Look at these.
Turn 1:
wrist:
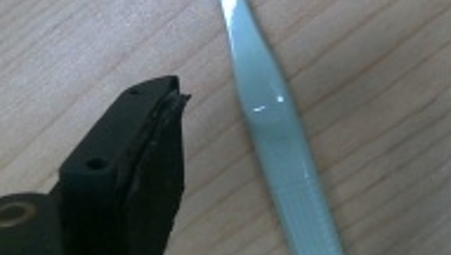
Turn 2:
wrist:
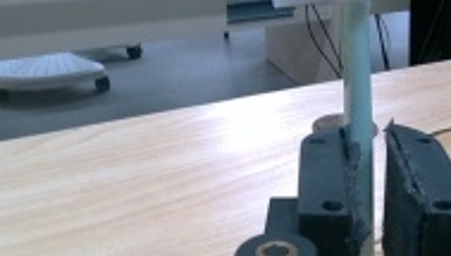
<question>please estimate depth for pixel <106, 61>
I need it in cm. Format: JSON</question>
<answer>{"value_cm": 233.8}</answer>
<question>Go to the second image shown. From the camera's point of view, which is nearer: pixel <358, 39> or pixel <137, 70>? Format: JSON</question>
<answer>{"value": "pixel <358, 39>"}</answer>
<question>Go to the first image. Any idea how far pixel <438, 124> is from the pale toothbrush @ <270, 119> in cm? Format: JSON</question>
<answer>{"value_cm": 4.3}</answer>
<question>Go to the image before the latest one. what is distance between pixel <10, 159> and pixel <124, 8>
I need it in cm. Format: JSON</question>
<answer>{"value_cm": 5.2}</answer>
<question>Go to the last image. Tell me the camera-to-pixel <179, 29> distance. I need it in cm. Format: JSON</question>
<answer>{"value_cm": 153.0}</answer>
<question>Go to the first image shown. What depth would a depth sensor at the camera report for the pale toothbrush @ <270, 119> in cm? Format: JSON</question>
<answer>{"value_cm": 12.9}</answer>
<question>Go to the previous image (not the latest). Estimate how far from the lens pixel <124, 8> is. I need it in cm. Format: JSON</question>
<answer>{"value_cm": 13.0}</answer>
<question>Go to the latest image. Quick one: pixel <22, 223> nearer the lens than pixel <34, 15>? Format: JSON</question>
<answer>{"value": true}</answer>
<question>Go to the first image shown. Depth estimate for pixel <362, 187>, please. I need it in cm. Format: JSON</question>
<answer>{"value_cm": 13.3}</answer>
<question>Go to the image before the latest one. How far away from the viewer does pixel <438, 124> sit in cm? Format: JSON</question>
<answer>{"value_cm": 12.6}</answer>
